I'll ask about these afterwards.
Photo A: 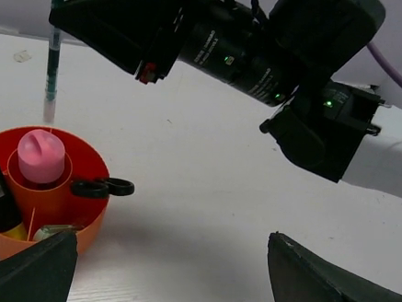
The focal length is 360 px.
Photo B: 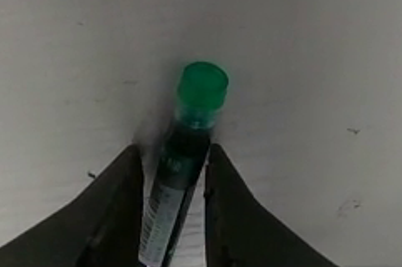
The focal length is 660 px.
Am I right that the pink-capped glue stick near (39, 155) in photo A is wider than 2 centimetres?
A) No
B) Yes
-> B) Yes
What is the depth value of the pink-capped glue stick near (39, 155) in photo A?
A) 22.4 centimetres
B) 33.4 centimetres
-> B) 33.4 centimetres
